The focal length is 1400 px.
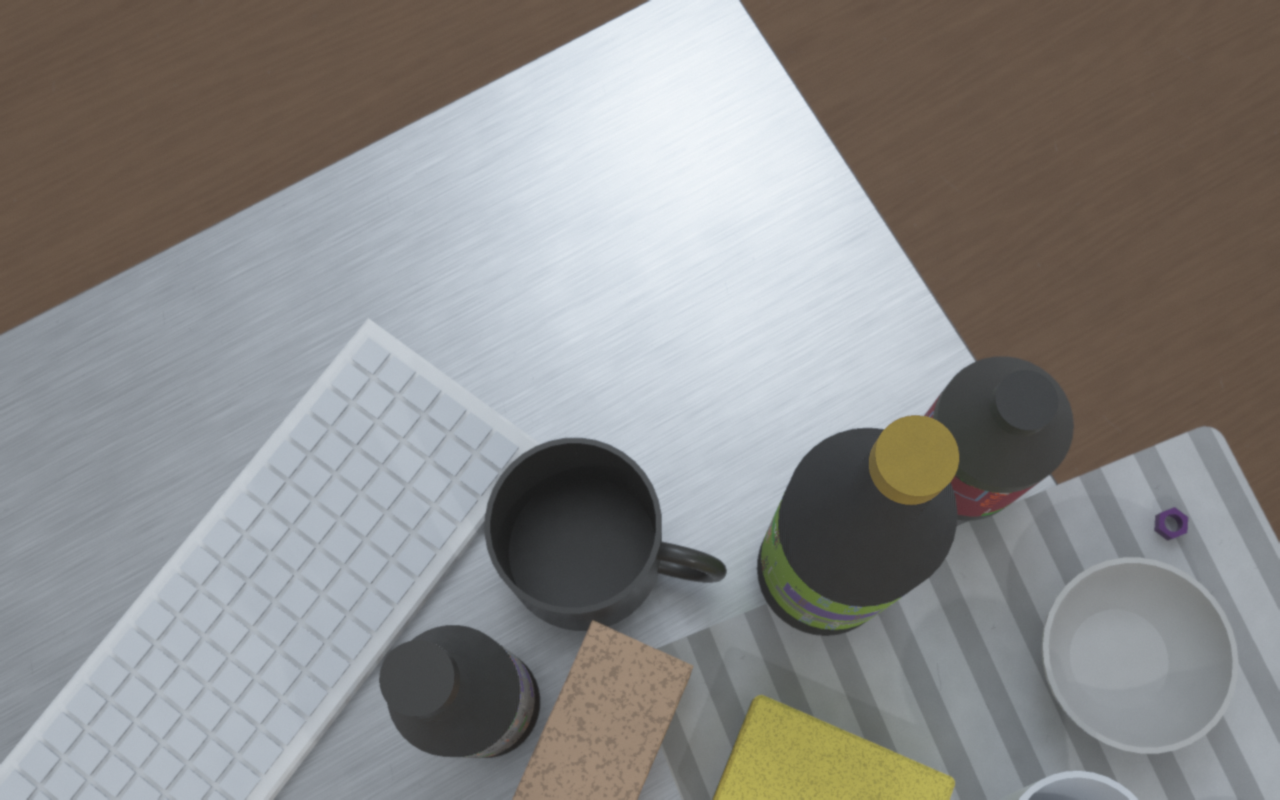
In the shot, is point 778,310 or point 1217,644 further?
point 778,310

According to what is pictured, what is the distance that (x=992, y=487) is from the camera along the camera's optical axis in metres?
0.709

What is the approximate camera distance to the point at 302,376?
828 millimetres

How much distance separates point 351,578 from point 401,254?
0.200 m

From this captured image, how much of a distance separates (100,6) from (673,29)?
1.275 meters

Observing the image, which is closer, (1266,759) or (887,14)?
(1266,759)

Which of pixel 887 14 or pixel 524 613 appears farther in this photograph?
pixel 887 14

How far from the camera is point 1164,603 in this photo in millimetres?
772

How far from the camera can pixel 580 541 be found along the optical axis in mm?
796

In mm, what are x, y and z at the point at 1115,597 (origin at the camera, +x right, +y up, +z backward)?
(265, -110, -778)

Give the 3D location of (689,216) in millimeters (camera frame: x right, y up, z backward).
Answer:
(30, 112, -850)

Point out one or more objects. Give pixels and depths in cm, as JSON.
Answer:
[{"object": "bottle", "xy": [1003, 431], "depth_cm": 68.5}]

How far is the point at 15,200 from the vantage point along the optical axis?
180.4 cm

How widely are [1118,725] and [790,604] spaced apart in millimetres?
199

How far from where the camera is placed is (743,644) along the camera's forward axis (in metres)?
0.784

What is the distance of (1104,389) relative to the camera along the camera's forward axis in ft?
5.638

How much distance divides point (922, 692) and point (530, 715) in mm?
219

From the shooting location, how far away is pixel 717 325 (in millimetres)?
832
